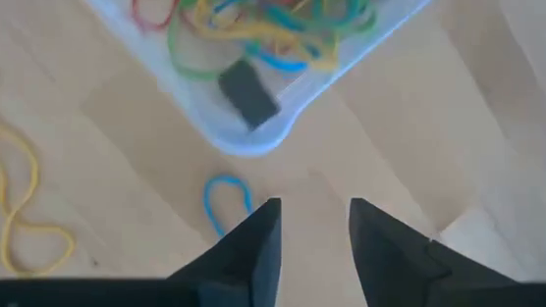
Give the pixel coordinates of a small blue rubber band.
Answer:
[226, 198]

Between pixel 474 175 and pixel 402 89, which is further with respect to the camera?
pixel 474 175

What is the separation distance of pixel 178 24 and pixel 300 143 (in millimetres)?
112

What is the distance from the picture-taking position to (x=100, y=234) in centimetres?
21.6

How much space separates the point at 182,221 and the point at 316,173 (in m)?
0.101

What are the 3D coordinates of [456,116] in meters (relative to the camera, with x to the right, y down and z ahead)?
(0.144, -0.029, 0.245)

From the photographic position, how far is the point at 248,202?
22.9 cm

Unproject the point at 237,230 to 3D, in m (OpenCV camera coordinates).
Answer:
(-0.008, 0.017, 0.072)

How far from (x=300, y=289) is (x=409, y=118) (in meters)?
0.157

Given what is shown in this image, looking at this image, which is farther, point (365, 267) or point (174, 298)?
point (365, 267)

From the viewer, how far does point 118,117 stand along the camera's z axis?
0.679 feet

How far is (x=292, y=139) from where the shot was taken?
8.95 inches

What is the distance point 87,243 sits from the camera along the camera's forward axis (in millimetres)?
216

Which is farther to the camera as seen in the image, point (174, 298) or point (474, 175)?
point (474, 175)

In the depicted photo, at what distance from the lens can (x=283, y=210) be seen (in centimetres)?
23.4

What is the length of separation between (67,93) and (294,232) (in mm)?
177

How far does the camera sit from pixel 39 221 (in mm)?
209

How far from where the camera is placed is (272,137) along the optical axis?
0.153 meters
